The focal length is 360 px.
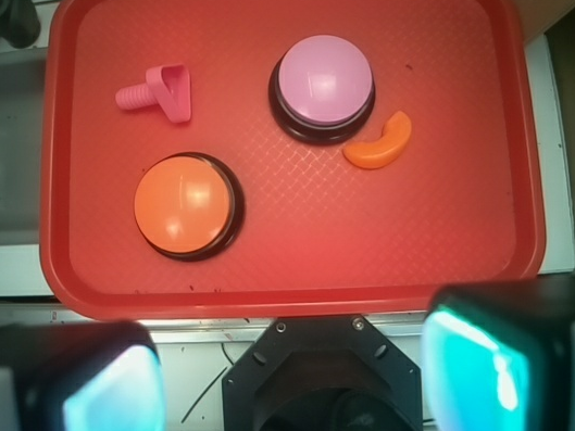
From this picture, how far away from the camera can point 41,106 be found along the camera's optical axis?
0.319 m

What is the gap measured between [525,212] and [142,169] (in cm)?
32.2

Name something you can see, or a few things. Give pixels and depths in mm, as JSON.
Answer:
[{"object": "red tray", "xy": [290, 302], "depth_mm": 280}]

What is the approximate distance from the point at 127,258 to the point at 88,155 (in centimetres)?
9.5

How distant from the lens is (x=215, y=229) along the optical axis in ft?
0.869

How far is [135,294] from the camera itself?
0.958ft

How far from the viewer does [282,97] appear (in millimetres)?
278

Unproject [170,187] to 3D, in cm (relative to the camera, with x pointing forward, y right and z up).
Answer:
(26.5, -8.7, 2.1)

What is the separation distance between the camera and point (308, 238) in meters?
0.295

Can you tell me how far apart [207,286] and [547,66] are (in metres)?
0.367

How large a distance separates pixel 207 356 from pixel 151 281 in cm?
7.7

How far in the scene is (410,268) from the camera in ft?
0.962

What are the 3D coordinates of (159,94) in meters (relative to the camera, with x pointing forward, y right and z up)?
(0.274, -0.099, 0.093)

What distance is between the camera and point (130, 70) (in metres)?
0.308

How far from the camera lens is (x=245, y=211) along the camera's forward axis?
296 mm
